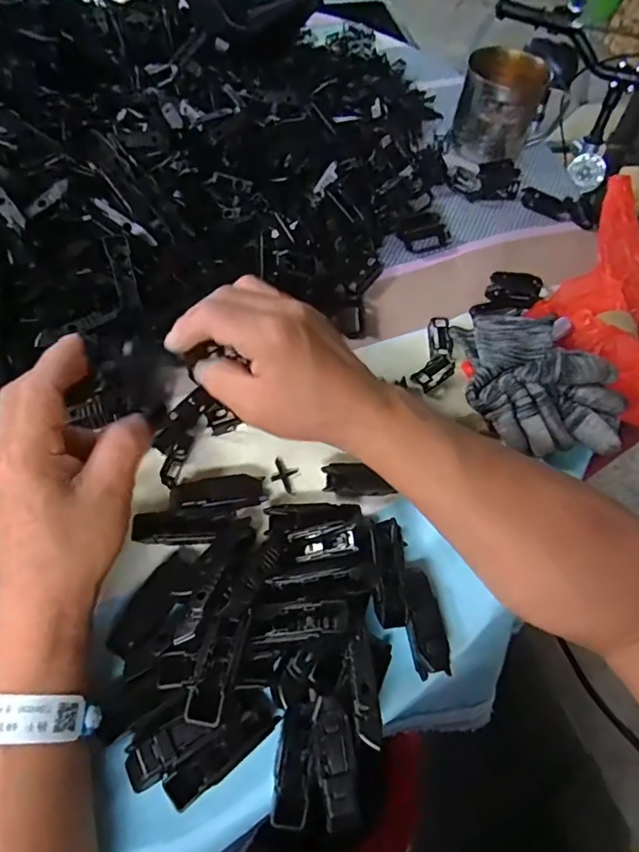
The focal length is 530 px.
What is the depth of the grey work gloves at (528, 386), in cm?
41.1
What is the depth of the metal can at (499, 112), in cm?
60.2
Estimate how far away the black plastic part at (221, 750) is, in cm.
29.5
